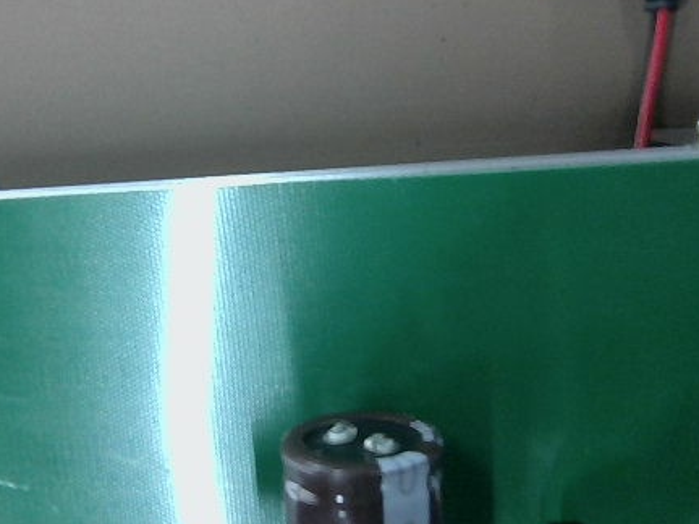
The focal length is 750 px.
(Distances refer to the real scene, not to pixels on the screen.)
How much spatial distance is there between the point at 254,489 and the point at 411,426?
0.141ft

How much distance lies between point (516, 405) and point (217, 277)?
6.7 centimetres

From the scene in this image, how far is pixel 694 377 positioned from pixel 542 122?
0.086 m

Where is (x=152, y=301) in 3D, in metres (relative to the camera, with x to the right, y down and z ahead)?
(-0.043, 0.009, 0.162)

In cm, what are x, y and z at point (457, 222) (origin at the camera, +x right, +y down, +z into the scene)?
(2.1, -0.8, 14.6)

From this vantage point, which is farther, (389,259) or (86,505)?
(86,505)

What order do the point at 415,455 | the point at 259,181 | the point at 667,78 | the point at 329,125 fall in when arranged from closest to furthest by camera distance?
1. the point at 415,455
2. the point at 259,181
3. the point at 667,78
4. the point at 329,125

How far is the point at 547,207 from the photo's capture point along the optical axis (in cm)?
14.3

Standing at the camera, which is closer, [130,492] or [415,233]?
[415,233]

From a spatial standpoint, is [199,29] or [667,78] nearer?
[667,78]

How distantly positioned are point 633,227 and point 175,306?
94mm

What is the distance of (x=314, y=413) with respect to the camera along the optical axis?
0.158 m

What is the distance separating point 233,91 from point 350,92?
0.114 ft

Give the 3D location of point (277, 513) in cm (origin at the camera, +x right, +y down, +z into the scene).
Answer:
(-1.6, 5.6, 16.4)

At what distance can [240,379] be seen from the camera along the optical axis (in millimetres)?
161

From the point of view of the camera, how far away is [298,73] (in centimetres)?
21.4

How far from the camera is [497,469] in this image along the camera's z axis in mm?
152

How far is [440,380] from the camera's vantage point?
0.499 ft

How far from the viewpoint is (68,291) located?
166 millimetres

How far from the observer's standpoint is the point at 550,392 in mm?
148

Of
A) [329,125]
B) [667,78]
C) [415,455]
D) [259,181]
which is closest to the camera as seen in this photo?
[415,455]

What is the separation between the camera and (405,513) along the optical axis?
0.132 m

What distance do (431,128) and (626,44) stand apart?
54 millimetres
